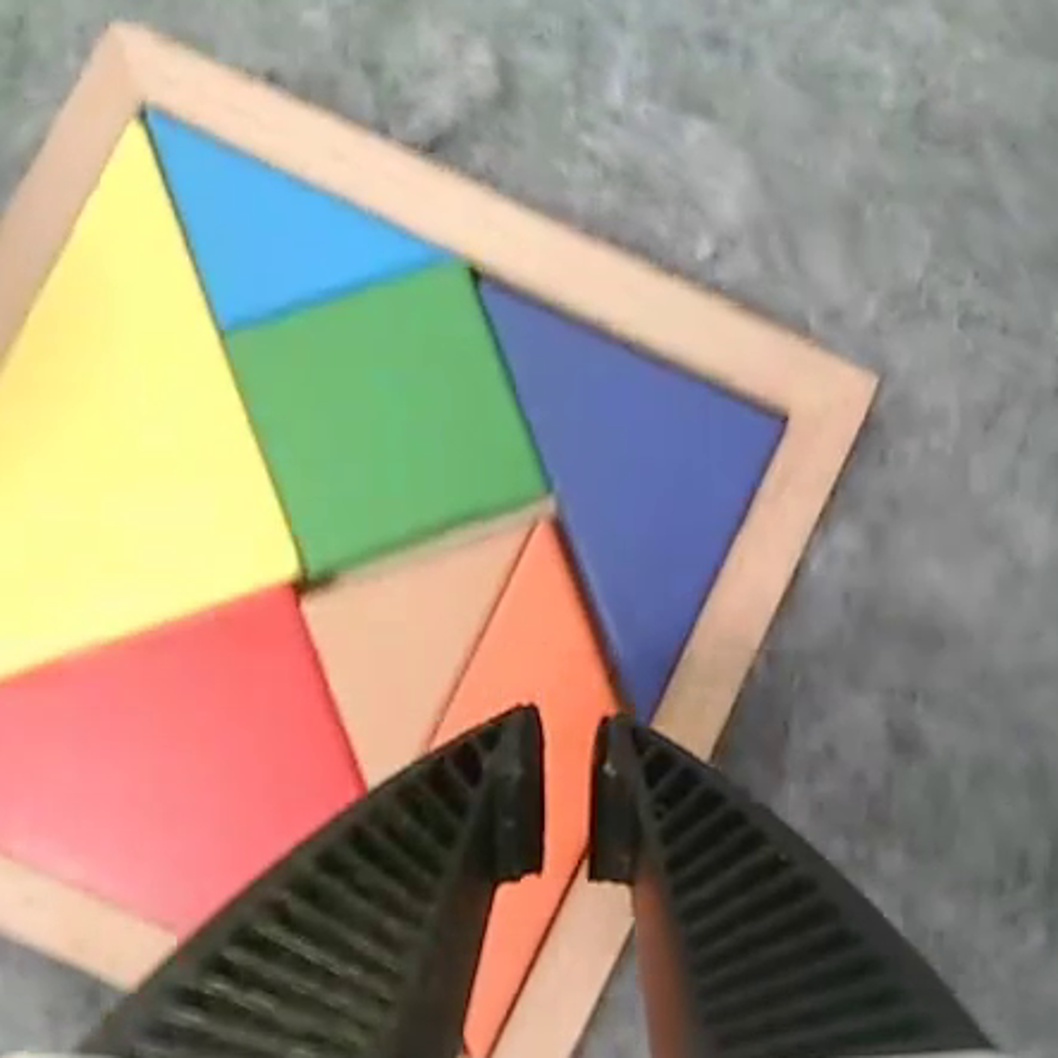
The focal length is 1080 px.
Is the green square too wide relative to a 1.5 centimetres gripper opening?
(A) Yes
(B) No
(A) Yes
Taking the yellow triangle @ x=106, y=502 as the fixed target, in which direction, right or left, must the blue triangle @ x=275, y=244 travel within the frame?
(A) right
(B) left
(B) left
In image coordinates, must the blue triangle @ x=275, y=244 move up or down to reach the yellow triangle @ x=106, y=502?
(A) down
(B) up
(A) down
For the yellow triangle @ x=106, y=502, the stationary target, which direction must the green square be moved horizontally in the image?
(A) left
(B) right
(A) left
